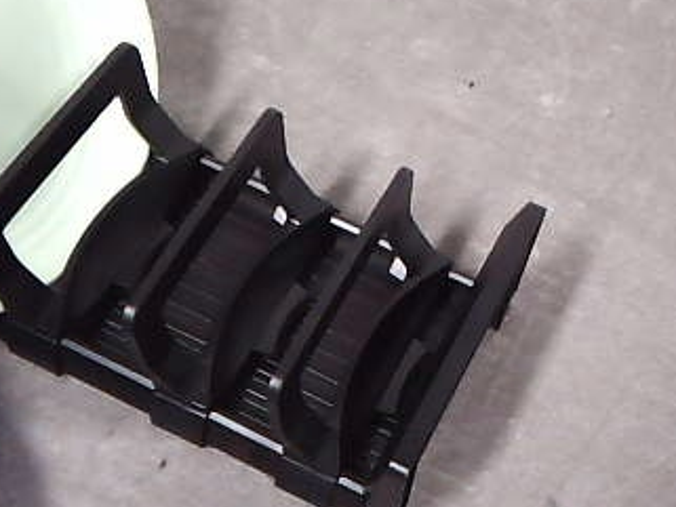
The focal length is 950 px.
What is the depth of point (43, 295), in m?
0.372
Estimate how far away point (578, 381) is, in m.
0.402
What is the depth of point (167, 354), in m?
0.354
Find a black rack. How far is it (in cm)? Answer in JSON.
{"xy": [354, 341], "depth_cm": 38.3}
